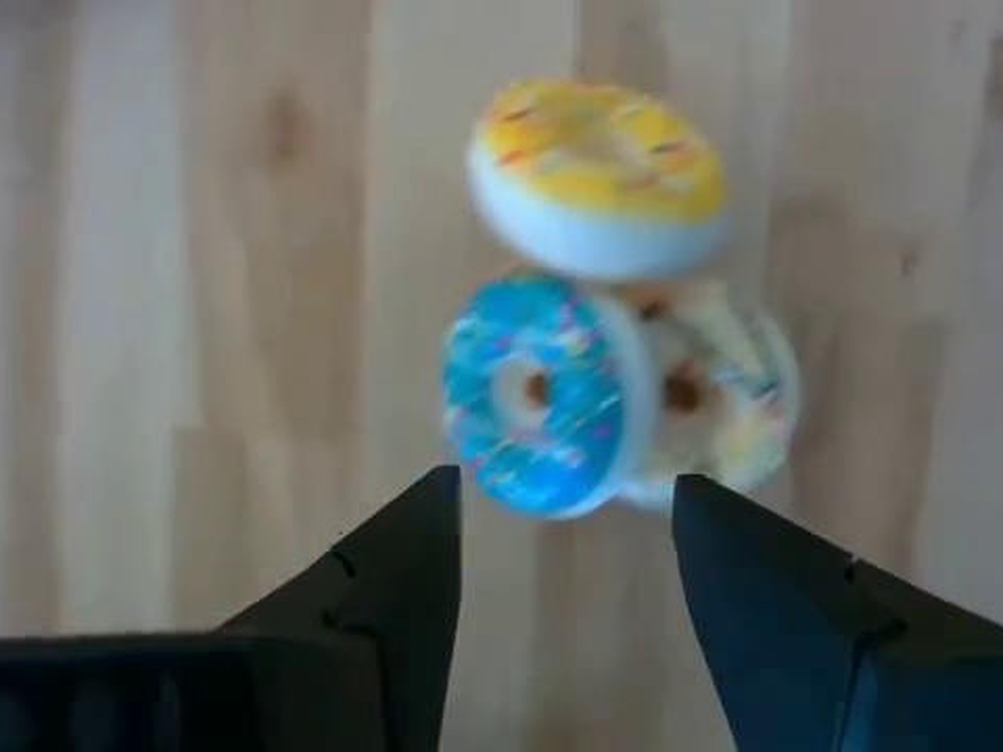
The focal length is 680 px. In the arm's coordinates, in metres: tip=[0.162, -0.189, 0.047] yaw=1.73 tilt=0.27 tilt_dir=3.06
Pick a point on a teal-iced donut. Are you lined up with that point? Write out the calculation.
Teal-iced donut: pixel (531, 397)
Going straight down, the gripper lands at: (561, 473)
Error right in the picture ≈ -0.006 m
Error up in the picture ≈ 0.014 m
Picture right, in the arm's axes = (cos(yaw), sin(yaw)) = (cos(1.73), sin(1.73)) = (-0.159, 0.987)
Picture up, in the arm's axes = (-sin(yaw), cos(yaw)) = (-0.987, -0.159)
Move = error right × picture right + error up × picture up = -0.006 × (-0.159, 0.987) + 0.014 × (-0.987, -0.159) = (-0.013, -0.008) m
Goal = tip + move = (0.162, -0.189) + (-0.013, -0.008) = (0.149, -0.197) m
Distance to move = √((-0.013)² + (-0.008)²) = 0.015 m
Lined up (within 0.02 m)? 0.015 < 0.02, so yes
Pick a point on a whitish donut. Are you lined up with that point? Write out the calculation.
Whitish donut: pixel (728, 391)
Going straight down, the gripper lands at: (561, 473)
Error right in the picture ≈ 0.037 m
Error up in the picture ≈ 0.014 m
Picture right, in the arm's axes = (cos(yaw), sin(yaw)) = (cos(1.73), sin(1.73)) = (-0.159, 0.987)
Picture up, in the arm's axes = (-sin(yaw), cos(yaw)) = (-0.987, -0.159)
Move = error right × picture right + error up × picture up = 0.037 × (-0.159, 0.987) + 0.014 × (-0.987, -0.159) = (-0.020, 0.034) m
Goal = tip + move = (0.162, -0.189) + (-0.020, 0.034) = (0.142, -0.155) m
Distance to move = √((-0.020)² + 0.034²) = 0.039 m
Lined up (within 0.02 m)? 0.039 ≥ 0.02, so no
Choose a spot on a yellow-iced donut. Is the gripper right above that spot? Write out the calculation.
Yellow-iced donut: pixel (598, 176)
Going straight down, the gripper lands at: (561, 473)
Error right in the picture ≈ 0.007 m
Error up in the picture ≈ 0.057 m
Picture right, in the arm's axes = (cos(yaw), sin(yaw)) = (cos(1.73), sin(1.73)) = (-0.159, 0.987)
Picture up, in the arm's axes = (-sin(yaw), cos(yaw)) = (-0.987, -0.159)
Move = error right × picture right + error up × picture up = 0.007 × (-0.159, 0.987) + 0.057 × (-0.987, -0.159) = (-0.057, -0.002) m
Goal = tip + move = (0.162, -0.189) + (-0.057, -0.002) = (0.105, -0.191) m
Distance to move = √((-0.057)² + (-0.002)²) = 0.057 m
Lined up (within 0.02 m)? 0.057 ≥ 0.02, so no
